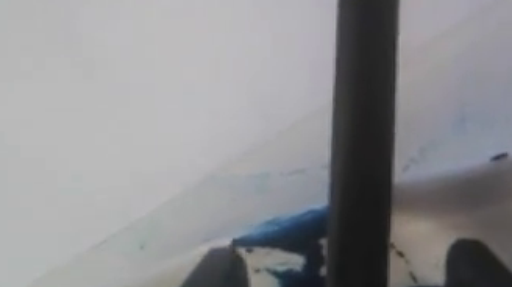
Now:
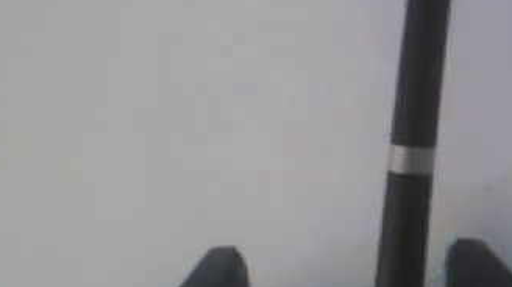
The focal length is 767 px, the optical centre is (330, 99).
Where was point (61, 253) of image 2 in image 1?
out of view
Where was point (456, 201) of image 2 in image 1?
[432, 43]
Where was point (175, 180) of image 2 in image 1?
[84, 53]
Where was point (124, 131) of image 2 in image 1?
[18, 0]
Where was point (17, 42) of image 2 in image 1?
out of view
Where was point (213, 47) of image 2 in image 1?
out of view
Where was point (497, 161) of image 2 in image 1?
out of view
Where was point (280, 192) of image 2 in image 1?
[213, 55]
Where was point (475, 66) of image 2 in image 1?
out of view
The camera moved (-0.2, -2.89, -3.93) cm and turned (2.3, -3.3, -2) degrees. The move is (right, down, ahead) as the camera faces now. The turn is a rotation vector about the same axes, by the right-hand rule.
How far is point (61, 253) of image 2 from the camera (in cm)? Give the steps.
Same point in image 1: out of view, so can't triangulate
Estimated depth ≈ 25.0 cm
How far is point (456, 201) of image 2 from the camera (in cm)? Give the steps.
Same point in image 1: (432, 43)
Lens distortion: small
Without the rotation = (432, 43) rotated by (-2.3, 3.3, 2) degrees = (478, 78)
Parallax in y = 78 - 201 = -123 px
Pixels from centre = 78 - 99 = -21 px
Depth = (focal length * move down - pixels from centre * move ahead) / parallax = (767 * (-2.89) - (-21) * (-3.93)) / (-123) = (-2216.63 - 82.53) / (-123) = -2299.16 / (-123) = 18.7 cm
